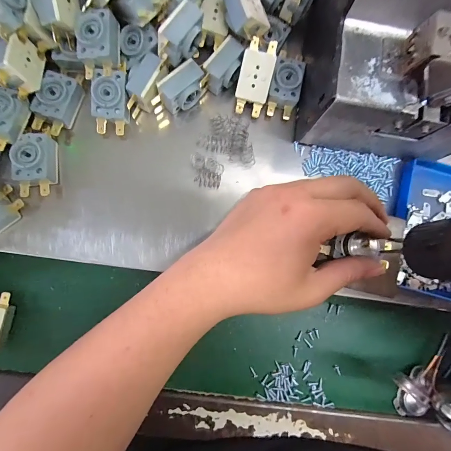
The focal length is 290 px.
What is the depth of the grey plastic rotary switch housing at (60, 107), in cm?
23.2
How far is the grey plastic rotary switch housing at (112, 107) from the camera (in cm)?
23.3
